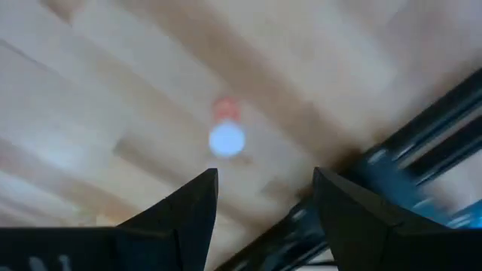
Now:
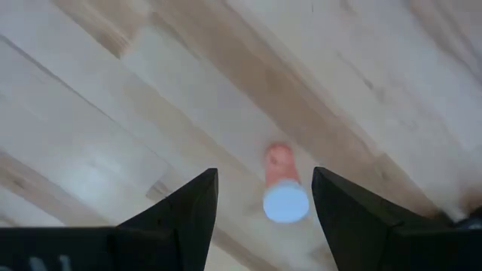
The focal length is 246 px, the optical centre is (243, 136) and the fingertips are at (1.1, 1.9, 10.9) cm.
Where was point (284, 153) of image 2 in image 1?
[229, 105]
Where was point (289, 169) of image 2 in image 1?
[233, 118]
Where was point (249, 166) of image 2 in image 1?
[201, 119]
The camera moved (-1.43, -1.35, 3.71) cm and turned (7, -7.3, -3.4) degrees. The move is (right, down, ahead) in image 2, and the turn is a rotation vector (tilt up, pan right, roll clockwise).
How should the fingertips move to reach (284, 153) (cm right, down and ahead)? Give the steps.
Match in image 1: (229, 105)
Lens distortion: small
Corrected for the turn = (229, 105) rotated by (-7, 7.3, 3.4) degrees = (261, 135)
Parallax in x = 261 - 284 = -23 px
Pixels from centre = 261 - 243 = 18 px
Depth = (focal length * move right - pixels from centre * move ahead) / parallax = (246 * (-1.43) - 18 * 3.71) / (-23) = (-351.78 - 66.78) / (-23) = -418.56 / (-23) = 18.2 cm
Right of the camera = (x - centre x) * depth / focal length = (284 - 243) * 18.2 / 246 = 3.0 cm
Down from the camera = (y - centre y) * depth / focal length = (153 - 136) * 18.2 / 246 = 1.3 cm
From the fingertips = (right, down, depth) - fingertips = (3.0, 1.3, 18.2) - (1.1, 1.9, 10.9) = (1.9, -0.6, 7.3) cm
Is that point where the fingertips would close? no
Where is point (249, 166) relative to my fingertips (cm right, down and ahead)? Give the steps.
Match in image 1: (201, 119)
Lens distortion: small
Corrected for the turn = (201, 119) rotated by (-7, 7.3, 3.4) degrees = (233, 148)
Parallax in y = 148 - 166 = -18 px
Pixels from centre = 148 - 136 = 12 px
Depth = (focal length * move down - pixels from centre * move ahead) / parallax = (246 * (-1.35) - 12 * 3.71) / (-18) = (-332.1 - 44.52) / (-18) = -376.62 / (-18) = 20.9 cm
Right of the camera = (x - centre x) * depth / focal length = (249 - 243) * 20.9 / 246 = 0.5 cm
Down from the camera = (y - centre y) * depth / focal length = (166 - 136) * 20.9 / 246 = 2.5 cm
From the fingertips = (right, down, depth) - fingertips = (0.5, 2.5, 20.9) - (1.1, 1.9, 10.9) = (-0.6, 0.6, 10.0) cm
Is that point where the fingertips would close? no
